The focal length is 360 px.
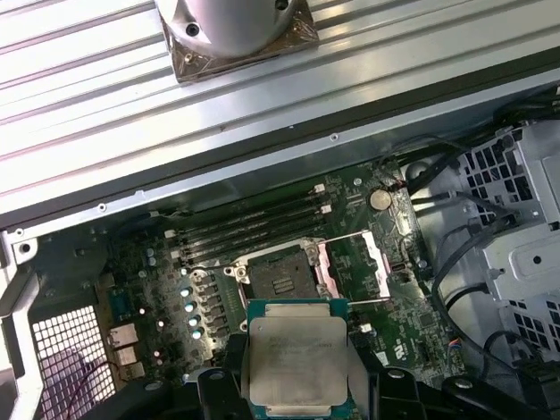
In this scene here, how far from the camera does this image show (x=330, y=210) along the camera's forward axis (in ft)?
1.082

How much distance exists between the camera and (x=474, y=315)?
0.350 m

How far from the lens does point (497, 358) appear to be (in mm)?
316

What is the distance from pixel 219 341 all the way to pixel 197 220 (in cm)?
11.8

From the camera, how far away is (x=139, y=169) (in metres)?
0.373

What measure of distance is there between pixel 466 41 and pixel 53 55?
1.479ft

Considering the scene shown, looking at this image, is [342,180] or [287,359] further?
[342,180]

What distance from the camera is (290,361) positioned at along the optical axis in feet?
0.503

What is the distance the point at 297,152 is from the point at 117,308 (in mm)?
244

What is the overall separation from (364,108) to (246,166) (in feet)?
0.247

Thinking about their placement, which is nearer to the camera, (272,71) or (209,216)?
(209,216)

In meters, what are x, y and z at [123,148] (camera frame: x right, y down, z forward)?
(-0.168, -0.066, 0.379)

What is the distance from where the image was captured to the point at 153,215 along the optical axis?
0.306 metres

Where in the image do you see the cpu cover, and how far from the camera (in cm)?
(355, 264), 34.2 cm

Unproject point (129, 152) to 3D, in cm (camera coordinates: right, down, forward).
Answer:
(-16.1, -6.2, 37.9)

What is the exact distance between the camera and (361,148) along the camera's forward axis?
281mm

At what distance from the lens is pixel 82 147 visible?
379 mm

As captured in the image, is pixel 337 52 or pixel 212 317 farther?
pixel 337 52
